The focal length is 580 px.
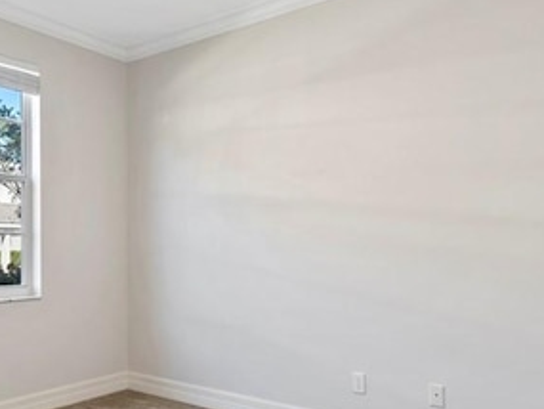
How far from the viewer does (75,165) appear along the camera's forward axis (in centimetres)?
402

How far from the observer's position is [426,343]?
317cm

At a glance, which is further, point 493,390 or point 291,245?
point 291,245

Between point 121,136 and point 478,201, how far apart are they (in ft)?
8.55

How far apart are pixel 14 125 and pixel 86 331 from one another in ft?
5.09

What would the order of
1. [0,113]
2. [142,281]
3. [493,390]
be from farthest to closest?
1. [142,281]
2. [0,113]
3. [493,390]

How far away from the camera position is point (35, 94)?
148 inches

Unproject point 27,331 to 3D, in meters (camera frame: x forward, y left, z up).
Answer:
(3.57, 1.61, -0.84)

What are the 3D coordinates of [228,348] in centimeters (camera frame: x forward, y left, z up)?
(384, 31, -97)

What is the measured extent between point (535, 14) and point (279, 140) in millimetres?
1451

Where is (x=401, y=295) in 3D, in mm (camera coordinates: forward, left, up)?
(3257, -672, -495)

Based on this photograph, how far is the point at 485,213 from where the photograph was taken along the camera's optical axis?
10.1 ft

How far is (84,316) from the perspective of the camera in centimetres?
402

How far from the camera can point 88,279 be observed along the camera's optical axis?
407 centimetres

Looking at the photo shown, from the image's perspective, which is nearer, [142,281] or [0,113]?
[0,113]

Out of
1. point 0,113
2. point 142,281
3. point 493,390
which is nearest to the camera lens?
point 493,390

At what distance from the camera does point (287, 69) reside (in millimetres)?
3708

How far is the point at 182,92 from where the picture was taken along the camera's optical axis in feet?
13.7

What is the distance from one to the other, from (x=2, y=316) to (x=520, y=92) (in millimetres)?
3135

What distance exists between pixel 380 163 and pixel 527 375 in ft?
4.16

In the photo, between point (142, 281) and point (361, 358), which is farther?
point (142, 281)

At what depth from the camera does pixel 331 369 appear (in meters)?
3.45

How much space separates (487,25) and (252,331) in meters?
2.15
